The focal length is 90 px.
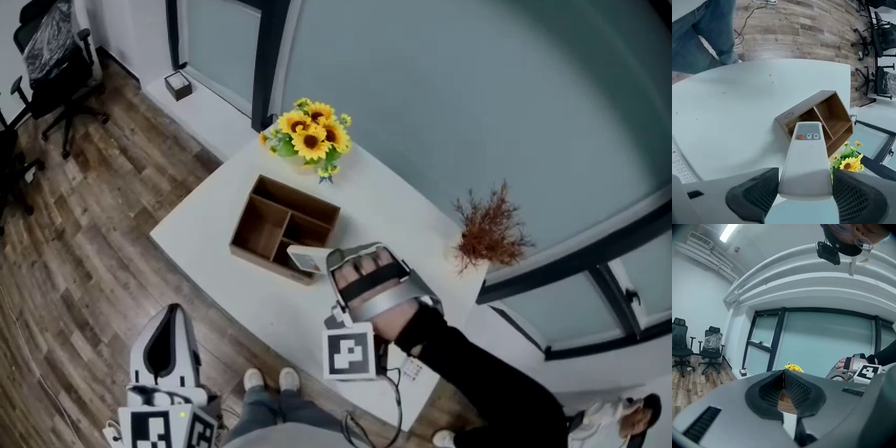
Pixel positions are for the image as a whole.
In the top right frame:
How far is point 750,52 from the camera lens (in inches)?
33.21

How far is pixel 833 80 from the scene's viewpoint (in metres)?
0.332

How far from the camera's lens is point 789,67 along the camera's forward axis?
0.270 meters

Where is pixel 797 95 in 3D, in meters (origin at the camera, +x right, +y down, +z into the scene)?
(0.042, -0.054, 0.296)

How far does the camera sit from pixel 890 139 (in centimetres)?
78.5

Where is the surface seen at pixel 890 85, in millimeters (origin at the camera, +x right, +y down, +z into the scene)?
(1993, -604, 1092)

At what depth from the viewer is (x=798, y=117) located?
0.296 metres

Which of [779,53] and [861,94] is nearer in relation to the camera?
[779,53]

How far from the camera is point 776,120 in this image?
0.289 m

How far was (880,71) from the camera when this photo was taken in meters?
1.046

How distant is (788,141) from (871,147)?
1.320 m

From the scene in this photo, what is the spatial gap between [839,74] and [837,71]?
0.019 meters

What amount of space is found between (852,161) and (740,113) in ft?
1.400

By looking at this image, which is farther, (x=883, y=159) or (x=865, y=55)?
(x=865, y=55)

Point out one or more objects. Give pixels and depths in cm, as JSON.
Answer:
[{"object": "remote", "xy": [807, 158], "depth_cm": 9.9}]

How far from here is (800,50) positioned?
3.256 feet

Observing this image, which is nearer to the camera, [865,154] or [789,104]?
[789,104]

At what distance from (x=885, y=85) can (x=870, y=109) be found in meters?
0.610
